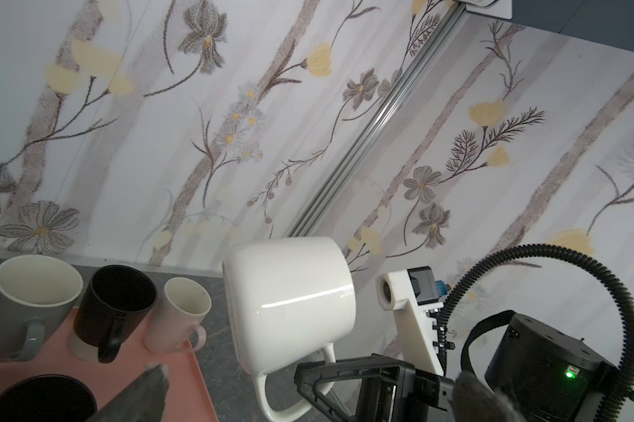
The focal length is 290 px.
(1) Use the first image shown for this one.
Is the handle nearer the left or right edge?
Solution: left
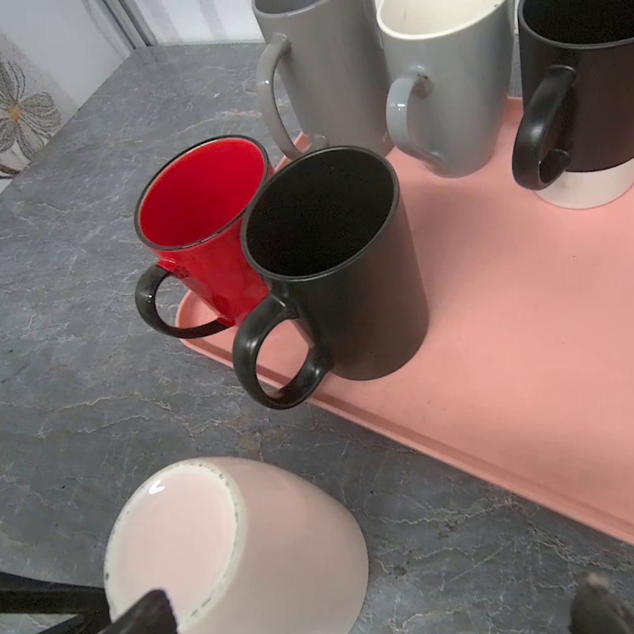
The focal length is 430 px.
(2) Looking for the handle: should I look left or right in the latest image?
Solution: right
